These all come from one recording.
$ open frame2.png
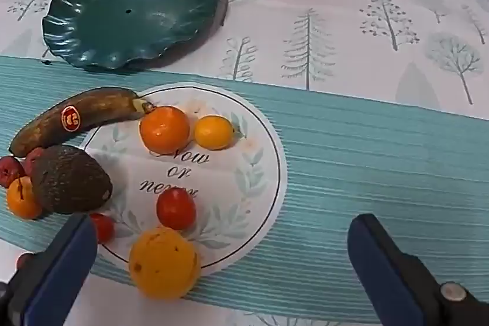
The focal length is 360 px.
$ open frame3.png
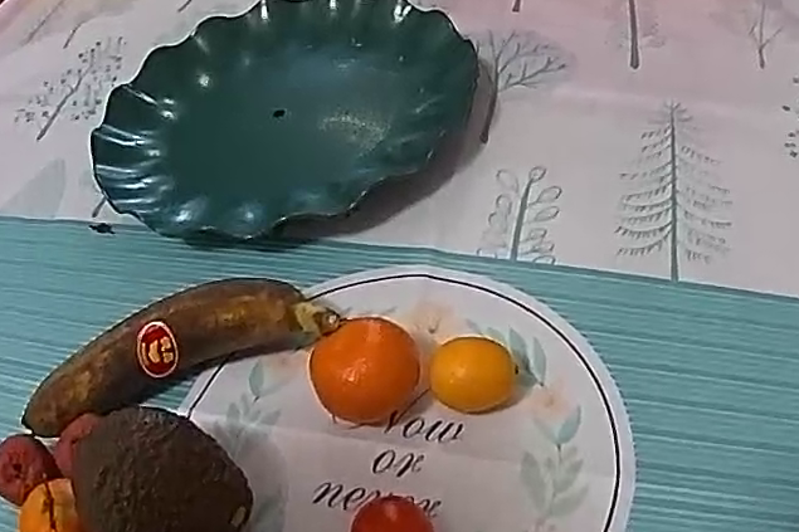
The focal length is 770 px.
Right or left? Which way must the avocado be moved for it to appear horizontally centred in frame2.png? right
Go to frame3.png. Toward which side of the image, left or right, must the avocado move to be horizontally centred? right
